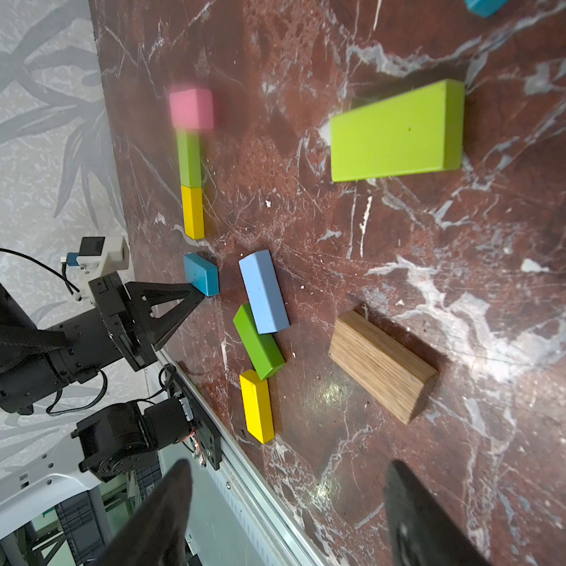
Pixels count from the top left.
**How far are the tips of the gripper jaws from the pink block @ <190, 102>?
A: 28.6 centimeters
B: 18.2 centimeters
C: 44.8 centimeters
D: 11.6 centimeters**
A: 28.6 centimeters

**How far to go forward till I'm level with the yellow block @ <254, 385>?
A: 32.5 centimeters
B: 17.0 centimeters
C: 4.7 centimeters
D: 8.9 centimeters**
B: 17.0 centimeters

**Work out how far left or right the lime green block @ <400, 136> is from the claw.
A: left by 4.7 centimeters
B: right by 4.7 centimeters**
B: right by 4.7 centimeters

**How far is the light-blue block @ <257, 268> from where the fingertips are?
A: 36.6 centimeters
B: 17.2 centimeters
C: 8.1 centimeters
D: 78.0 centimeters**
B: 17.2 centimeters

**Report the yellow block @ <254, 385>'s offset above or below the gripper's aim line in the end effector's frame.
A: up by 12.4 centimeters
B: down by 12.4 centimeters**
B: down by 12.4 centimeters

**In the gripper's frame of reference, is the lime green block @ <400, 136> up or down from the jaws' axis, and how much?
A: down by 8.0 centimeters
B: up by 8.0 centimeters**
B: up by 8.0 centimeters

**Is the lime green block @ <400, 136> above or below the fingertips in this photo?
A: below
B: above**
B: above

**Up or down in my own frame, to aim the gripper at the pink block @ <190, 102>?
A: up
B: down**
A: up

